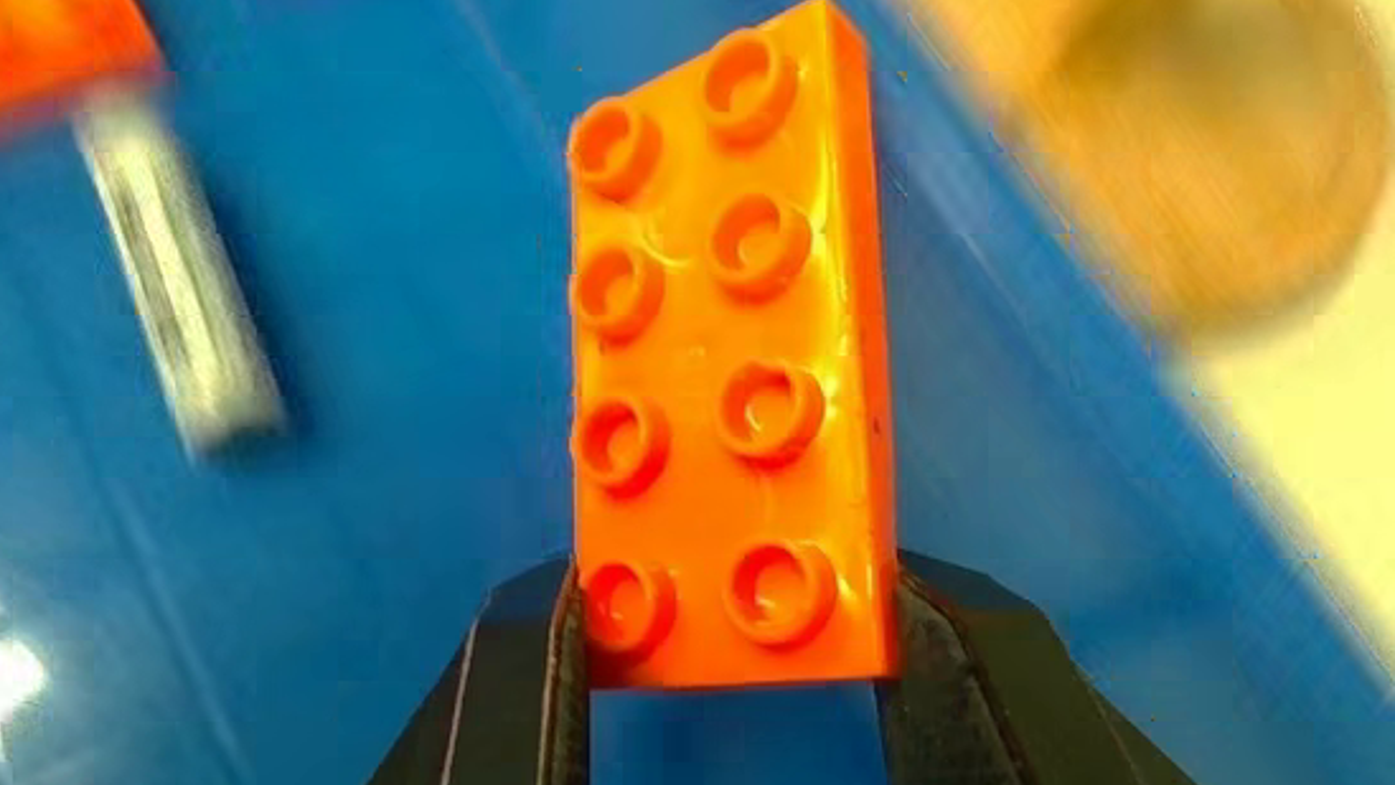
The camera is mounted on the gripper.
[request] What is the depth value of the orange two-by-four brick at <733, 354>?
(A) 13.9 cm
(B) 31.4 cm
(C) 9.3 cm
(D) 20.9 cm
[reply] (C) 9.3 cm
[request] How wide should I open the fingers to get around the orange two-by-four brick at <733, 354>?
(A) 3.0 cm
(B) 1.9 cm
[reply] (A) 3.0 cm
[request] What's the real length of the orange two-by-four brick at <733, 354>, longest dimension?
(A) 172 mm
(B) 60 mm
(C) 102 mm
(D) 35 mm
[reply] (B) 60 mm
